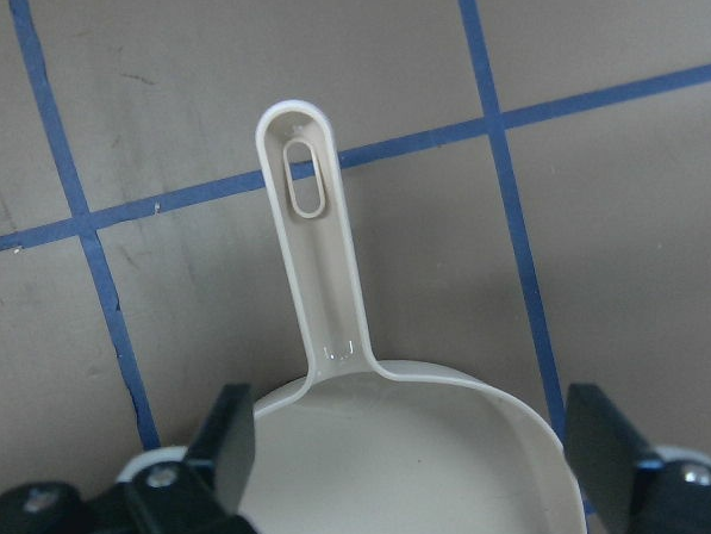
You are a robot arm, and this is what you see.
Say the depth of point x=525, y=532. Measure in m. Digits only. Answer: 0.323
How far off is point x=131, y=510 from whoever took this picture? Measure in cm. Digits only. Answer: 9.7
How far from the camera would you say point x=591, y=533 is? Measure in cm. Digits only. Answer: 33.0
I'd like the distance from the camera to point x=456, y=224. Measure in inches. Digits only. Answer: 12.5
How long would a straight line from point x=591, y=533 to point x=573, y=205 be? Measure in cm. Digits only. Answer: 19.9
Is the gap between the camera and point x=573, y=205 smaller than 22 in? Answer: yes
